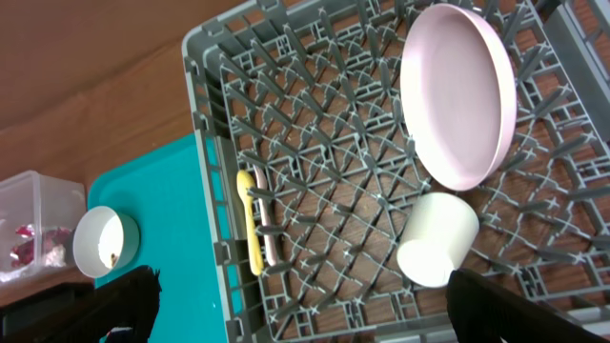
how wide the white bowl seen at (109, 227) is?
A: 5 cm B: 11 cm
B

